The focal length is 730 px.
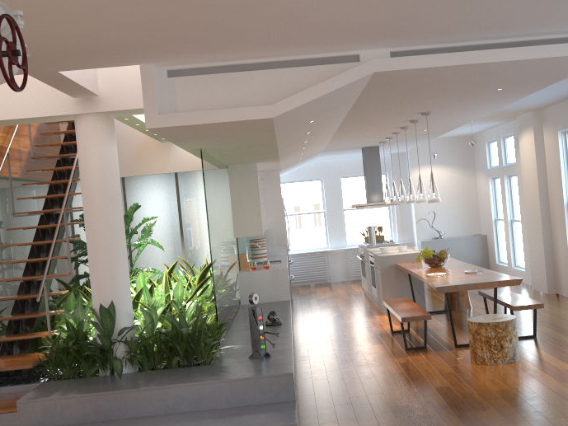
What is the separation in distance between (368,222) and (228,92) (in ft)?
33.4

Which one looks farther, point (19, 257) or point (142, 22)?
point (19, 257)

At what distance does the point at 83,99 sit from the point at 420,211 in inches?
370

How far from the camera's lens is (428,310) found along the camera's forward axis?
402 inches

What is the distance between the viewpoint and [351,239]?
49.6 ft

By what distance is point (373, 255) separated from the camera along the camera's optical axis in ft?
35.4

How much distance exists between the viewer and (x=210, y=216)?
7.25 m

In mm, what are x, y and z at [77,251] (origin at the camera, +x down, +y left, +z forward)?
(504, 2674, 9680)

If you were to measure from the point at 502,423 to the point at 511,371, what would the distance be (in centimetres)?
148

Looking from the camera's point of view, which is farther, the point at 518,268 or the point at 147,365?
the point at 518,268

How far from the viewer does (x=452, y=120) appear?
908 centimetres

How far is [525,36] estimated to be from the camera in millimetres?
5183

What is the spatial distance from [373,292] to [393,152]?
4.34m

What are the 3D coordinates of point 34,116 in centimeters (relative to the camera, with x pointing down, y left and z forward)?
(-80, 207, 622)

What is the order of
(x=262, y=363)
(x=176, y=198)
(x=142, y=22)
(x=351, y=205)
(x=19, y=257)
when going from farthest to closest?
(x=351, y=205)
(x=176, y=198)
(x=19, y=257)
(x=262, y=363)
(x=142, y=22)

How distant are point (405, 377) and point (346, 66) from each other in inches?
116

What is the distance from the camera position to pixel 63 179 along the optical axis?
29.3 ft

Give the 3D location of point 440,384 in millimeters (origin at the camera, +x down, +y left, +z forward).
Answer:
(1473, -1345, 6207)

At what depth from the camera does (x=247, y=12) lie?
397 centimetres

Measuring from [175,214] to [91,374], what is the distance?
14.3ft

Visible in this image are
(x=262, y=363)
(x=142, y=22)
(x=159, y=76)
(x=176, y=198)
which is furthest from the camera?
(x=176, y=198)

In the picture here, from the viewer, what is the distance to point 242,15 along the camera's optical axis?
4.01 meters

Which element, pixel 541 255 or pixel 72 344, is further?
pixel 541 255
